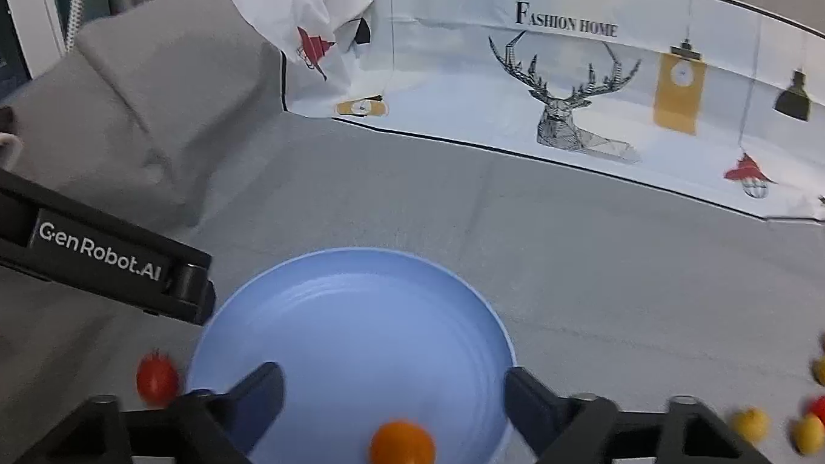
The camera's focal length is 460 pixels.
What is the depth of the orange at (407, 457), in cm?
22.3
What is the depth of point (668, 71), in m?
0.436
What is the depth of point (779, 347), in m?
0.262
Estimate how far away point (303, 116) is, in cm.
50.1
